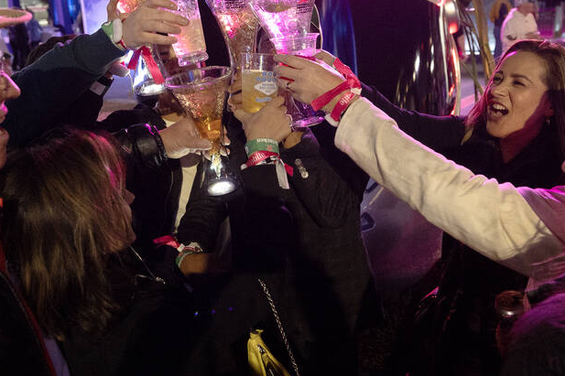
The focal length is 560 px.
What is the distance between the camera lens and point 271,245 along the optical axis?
226 cm

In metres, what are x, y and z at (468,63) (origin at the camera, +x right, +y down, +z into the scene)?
(4.69, -3.18, 14.47)

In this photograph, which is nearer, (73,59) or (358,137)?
(358,137)

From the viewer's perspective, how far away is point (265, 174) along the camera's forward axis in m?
2.23

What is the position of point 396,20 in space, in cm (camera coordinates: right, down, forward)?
(79, -117, 393)

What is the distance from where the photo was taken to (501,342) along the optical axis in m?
1.65

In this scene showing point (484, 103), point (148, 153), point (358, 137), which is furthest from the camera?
point (484, 103)

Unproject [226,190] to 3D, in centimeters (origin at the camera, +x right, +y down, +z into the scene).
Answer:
(-25, 1, 243)

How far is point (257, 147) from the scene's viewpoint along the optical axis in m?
2.15

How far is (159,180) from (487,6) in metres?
23.1

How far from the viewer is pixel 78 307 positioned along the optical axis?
1632 millimetres

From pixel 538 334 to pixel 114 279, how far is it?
1.18 meters

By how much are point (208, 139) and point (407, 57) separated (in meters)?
2.38

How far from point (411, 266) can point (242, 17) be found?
3.56 meters

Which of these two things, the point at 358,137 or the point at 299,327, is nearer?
the point at 358,137

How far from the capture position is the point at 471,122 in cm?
297

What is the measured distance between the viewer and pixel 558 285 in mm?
1409

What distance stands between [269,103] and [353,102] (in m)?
0.34

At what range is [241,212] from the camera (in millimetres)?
2270

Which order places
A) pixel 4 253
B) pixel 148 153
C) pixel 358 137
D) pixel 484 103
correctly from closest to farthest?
pixel 4 253 < pixel 358 137 < pixel 148 153 < pixel 484 103

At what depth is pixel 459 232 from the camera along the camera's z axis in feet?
5.93

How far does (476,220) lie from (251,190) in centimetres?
86

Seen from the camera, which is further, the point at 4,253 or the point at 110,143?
the point at 110,143
